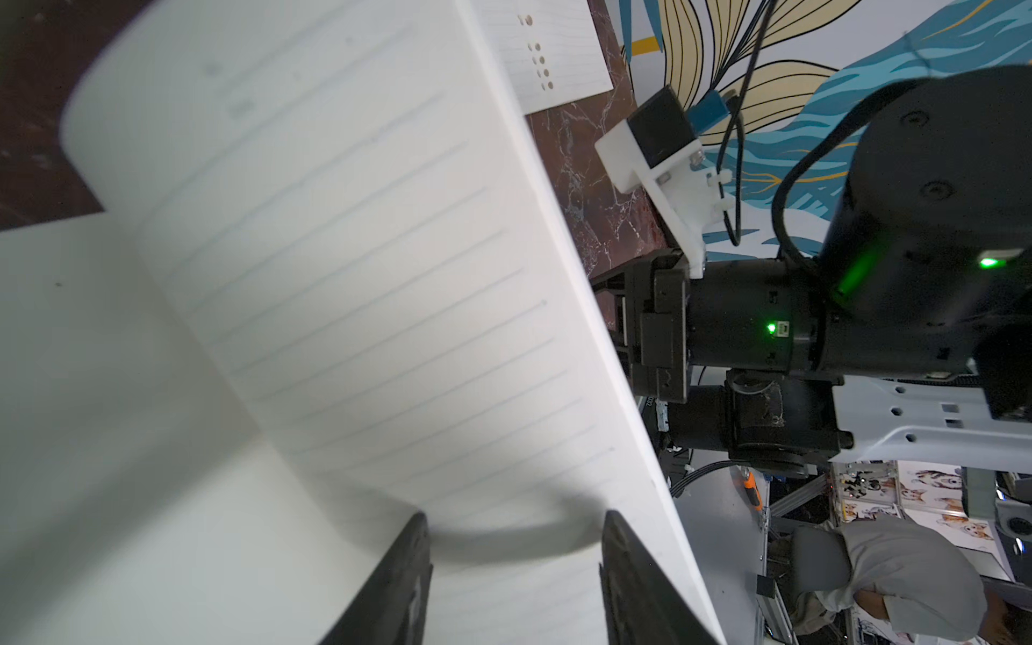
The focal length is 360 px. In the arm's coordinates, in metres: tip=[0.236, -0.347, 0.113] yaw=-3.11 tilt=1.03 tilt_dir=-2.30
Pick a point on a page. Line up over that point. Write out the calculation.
Page: at (302, 146)
Where the gripper would land: (514, 525)
Gap right in the picture ≈ -0.061 m
Gap up in the picture ≈ 0.067 m
Picture right, in the arm's axes = (cos(yaw), sin(yaw)) = (cos(-3.11), sin(-3.11)) = (-1.000, -0.032)
Picture up, in the arm's axes = (-sin(yaw), cos(yaw)) = (0.032, -1.000)
Move = gap right × picture right + gap up × picture up = -0.061 × (-1.000, -0.032) + 0.067 × (0.032, -1.000) = (0.063, -0.065) m
Goal = tip + move = (0.236, -0.347) + (0.063, -0.065) = (0.299, -0.412) m
Length of the move = √(0.063² + (-0.065)²) = 0.091 m
Lined up before moving (within 0.02 m)? 0.091 ≥ 0.02, so no
